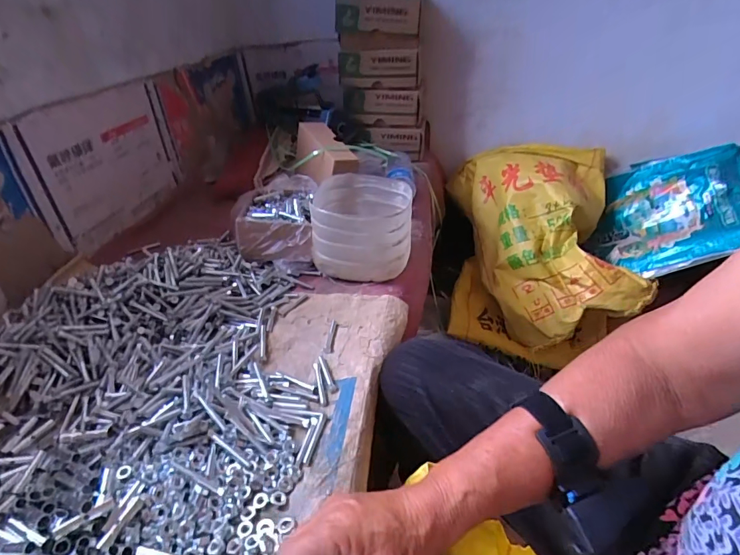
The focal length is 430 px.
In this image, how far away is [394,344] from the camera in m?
0.56

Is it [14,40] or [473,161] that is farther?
[473,161]

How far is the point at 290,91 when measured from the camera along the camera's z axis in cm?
97.5

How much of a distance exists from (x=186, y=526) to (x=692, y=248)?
0.97 m

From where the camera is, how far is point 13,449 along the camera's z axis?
0.43m

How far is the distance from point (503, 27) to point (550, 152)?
296 mm

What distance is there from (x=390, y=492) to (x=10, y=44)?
2.417 ft

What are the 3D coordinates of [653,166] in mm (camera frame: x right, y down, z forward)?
(667, -261, 1020)

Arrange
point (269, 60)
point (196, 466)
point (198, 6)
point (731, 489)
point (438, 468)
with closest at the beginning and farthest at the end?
point (731, 489) < point (438, 468) < point (196, 466) < point (198, 6) < point (269, 60)

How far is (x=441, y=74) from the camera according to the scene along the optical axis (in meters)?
0.99

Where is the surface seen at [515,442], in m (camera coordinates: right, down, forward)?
(0.109, 0.124, 0.324)

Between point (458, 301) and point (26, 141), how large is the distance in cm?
84.8

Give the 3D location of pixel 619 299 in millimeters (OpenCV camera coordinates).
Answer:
(487, 42, 844)

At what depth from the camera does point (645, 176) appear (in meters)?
1.02

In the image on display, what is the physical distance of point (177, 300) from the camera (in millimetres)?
586

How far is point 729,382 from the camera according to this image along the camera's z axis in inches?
11.81

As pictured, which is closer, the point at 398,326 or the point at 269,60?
the point at 398,326

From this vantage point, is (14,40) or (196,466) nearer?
(196,466)

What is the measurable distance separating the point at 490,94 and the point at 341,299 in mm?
750

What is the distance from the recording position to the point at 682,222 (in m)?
0.93

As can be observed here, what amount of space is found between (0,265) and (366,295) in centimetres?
50.9

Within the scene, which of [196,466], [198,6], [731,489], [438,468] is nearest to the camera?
[731,489]

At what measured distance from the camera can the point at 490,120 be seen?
1.15 meters
